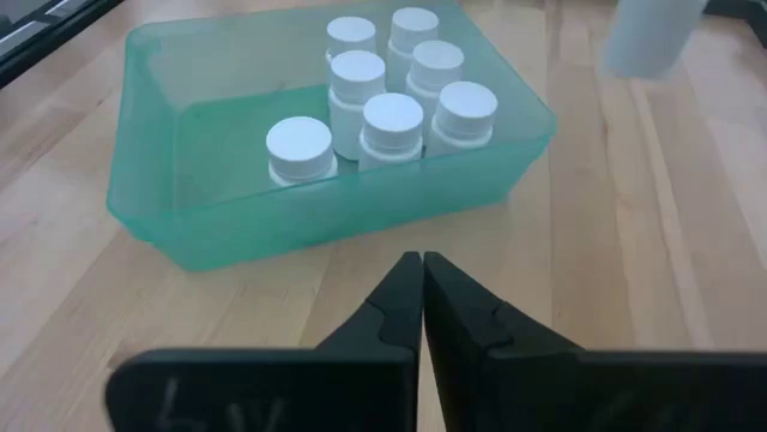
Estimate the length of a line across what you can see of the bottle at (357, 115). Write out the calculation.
Physical size ≈ 7.5 cm
Edges: (357, 51), (357, 159)
Apparent size = 159 - 51 = 108 px
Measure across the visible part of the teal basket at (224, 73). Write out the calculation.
Physical size ≈ 25.3 cm
Edges: (113, 153), (545, 107)
Apparent size = √((545 - 113)² + (153 - 107)²) = 434 px
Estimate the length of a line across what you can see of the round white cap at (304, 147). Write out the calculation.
Physical size ≈ 3.3 cm
Edges: (268, 152), (330, 144)
Apparent size = √((330 - 268)² + (152 - 144)²) = 63 px
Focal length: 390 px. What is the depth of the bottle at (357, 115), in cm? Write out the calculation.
Distance from the camera = focal length × physical size / apparent size = 390 × 7.5 / 108 = 27.1 cm
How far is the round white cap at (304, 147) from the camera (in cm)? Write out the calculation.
Distance from the camera = focal length × physical size / apparent size = 390 × 3.3 / 63 = 20.4 cm
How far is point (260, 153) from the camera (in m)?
0.302
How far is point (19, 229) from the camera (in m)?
0.253
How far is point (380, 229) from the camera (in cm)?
26.6
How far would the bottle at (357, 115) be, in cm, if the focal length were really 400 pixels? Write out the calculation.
Distance from the camera = focal length × physical size / apparent size = 400 × 7.5 / 108 = 27.8 cm
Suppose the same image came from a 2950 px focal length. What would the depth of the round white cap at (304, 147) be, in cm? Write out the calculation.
Distance from the camera = focal length × physical size / apparent size = 2950 × 3.3 / 63 = 154.5 cm
